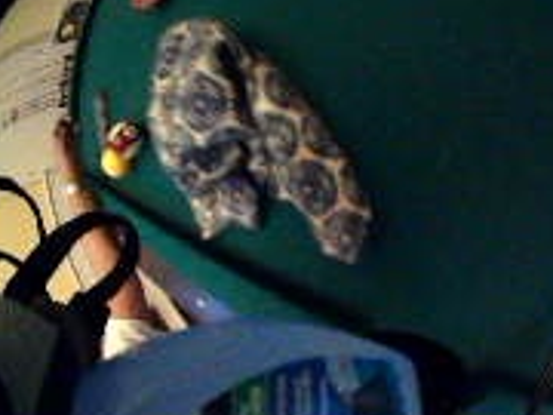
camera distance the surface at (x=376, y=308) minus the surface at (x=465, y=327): 5 cm
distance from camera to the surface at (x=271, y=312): 25 cm
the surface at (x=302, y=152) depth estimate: 15 cm
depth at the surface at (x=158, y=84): 17 cm
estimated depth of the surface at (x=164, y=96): 17 cm
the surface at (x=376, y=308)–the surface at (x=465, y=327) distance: 8 cm
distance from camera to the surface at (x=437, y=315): 17 cm
